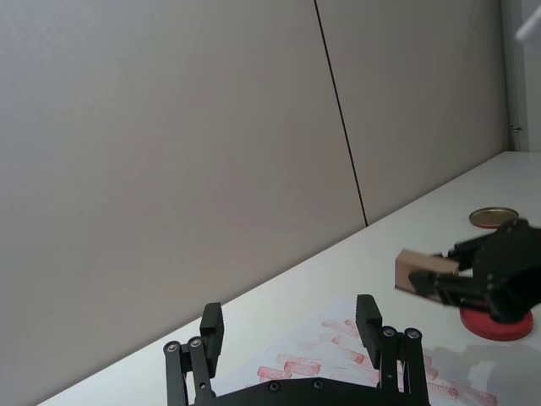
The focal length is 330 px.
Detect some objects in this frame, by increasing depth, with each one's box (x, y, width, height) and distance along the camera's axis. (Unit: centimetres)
- red ink pad: [460, 309, 73, 32], 33.6 cm
- white paper sheet: [213, 300, 284, 106], 35.6 cm
- gold jar lid: [469, 207, 50, 21], 54.1 cm

